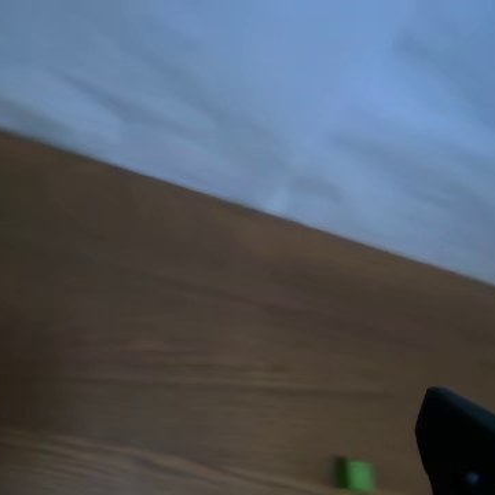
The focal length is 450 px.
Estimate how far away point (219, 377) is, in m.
0.514
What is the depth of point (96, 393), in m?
0.454
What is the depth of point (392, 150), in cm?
61.7
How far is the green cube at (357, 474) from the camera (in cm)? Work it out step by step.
Real span ≈ 4.2 cm
Opposite edges: (334, 474), (374, 474)
Span in pixels = 374 - 334 = 40 px
Depth = focal length · real span / span in pixels = 450 · 4.2 / 40 = 47.2 cm
